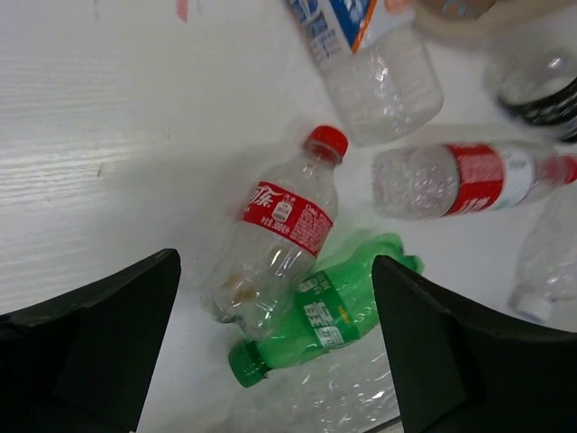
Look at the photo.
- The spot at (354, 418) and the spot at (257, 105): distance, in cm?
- about 29.2cm
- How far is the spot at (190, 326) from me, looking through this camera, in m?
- about 0.259m
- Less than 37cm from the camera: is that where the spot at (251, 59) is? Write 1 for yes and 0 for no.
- 1
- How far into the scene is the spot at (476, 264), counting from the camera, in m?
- about 0.375m
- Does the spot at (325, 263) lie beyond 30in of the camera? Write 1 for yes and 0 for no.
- 0
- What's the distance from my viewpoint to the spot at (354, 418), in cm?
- about 33.0cm
